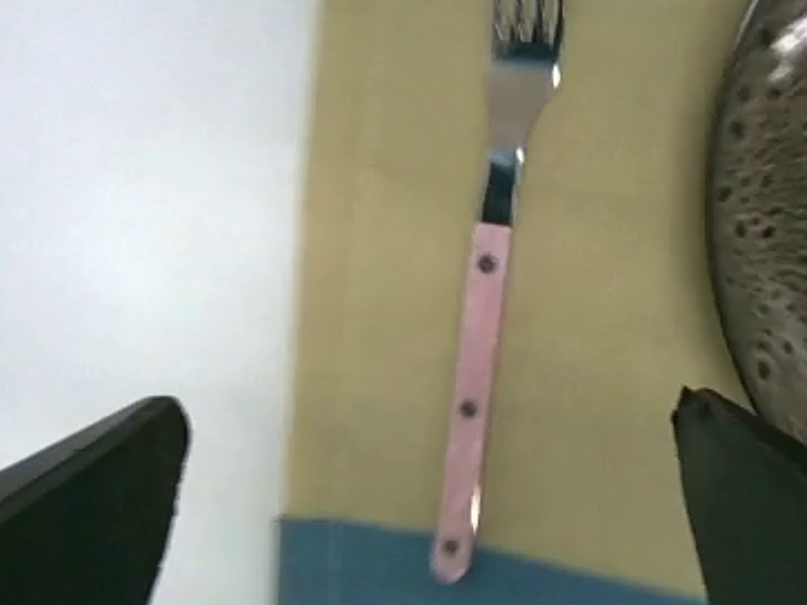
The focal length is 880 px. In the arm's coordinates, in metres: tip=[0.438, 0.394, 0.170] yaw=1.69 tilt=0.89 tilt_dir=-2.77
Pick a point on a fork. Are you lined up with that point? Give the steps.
Fork: pixel (527, 25)
Spot straight below the gripper: (570, 350)
Offset right in the image ≈ -0.011 m
Offset up in the image ≈ 0.100 m
Image right, in the arm's axes = (cos(yaw), sin(yaw)) = (cos(1.69), sin(1.69)) = (-0.119, 0.993)
Image up, in the arm's axes = (-sin(yaw), cos(yaw)) = (-0.993, -0.119)
Move = offset right × image right + offset up × image up = -0.011 × (-0.119, 0.993) + 0.100 × (-0.993, -0.119) = (-0.098, -0.023) m
Target = tip + move = (0.438, 0.394) + (-0.098, -0.023) = (0.340, 0.371) m
Distance to move = √((-0.098)² + (-0.023)²) = 0.101 m
Lined up (within 0.02 m)? 0.101 ≥ 0.02, so no
